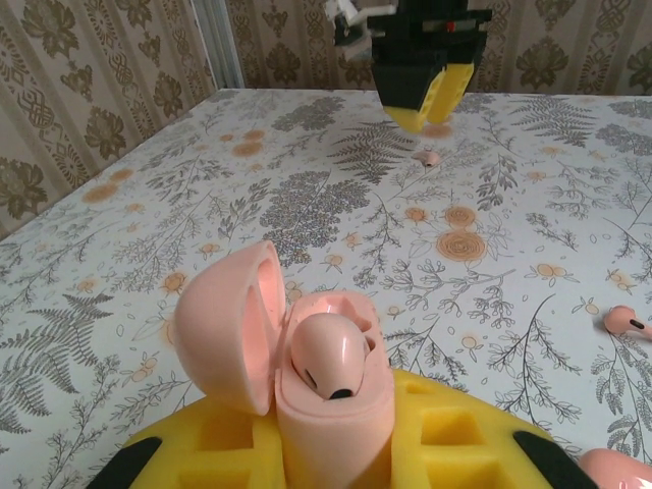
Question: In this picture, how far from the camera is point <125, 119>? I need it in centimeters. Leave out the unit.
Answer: 57.8

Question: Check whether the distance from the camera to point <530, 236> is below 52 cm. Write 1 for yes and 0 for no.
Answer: 1

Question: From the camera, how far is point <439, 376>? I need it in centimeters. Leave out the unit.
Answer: 24.2

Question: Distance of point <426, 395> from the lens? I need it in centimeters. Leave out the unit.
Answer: 7.4

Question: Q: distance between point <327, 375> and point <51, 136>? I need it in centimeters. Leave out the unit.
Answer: 56.1

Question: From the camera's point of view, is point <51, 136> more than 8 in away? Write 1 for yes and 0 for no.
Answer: 1

